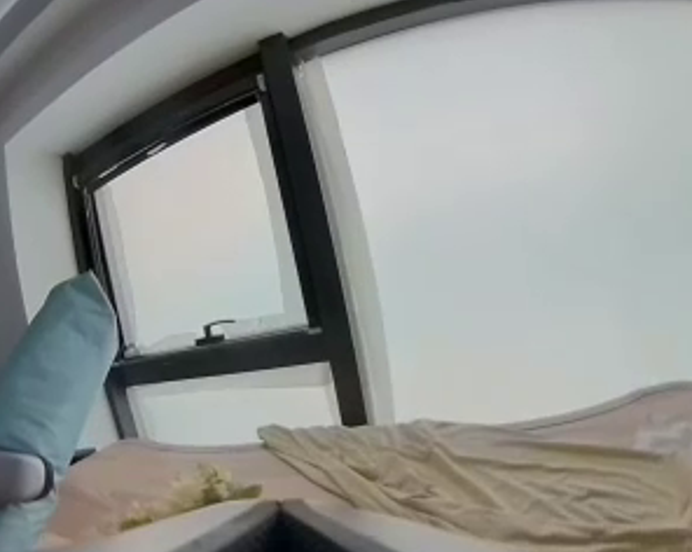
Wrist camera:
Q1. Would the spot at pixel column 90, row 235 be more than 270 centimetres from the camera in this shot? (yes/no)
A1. No.

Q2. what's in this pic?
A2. A tilted view of a dark-framed window with a handle, a crumpled beige cloth on a pinkish surface below it, and a light blue object at the left edge.

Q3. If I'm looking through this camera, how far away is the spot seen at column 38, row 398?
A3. About 13.9 centimetres.

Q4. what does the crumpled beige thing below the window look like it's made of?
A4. It looks like soft fabric.

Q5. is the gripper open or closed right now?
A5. Can't tell from this view

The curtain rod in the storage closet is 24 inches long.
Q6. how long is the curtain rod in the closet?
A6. 24 inches

